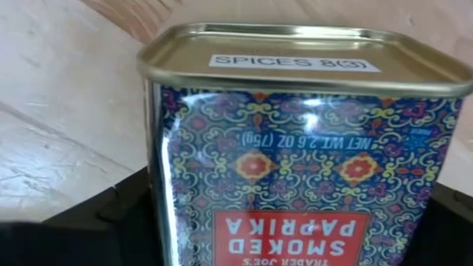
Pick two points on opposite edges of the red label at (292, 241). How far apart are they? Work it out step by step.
True size ≈ 3.5 cm
Edges: (214, 241), (362, 241)
Size in pixels = 362 − 214 = 148 px
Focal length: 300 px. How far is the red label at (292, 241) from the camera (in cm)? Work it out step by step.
Distance from the camera = focal length × true size ÷ size in pixels = 300 × 3.5 ÷ 148 = 7.1 cm
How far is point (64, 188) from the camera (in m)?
0.115
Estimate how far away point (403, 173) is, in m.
0.062
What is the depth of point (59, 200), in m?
0.117
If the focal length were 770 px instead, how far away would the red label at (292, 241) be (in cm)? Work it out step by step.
Distance from the camera = focal length × true size ÷ size in pixels = 770 × 3.5 ÷ 148 = 18.2 cm
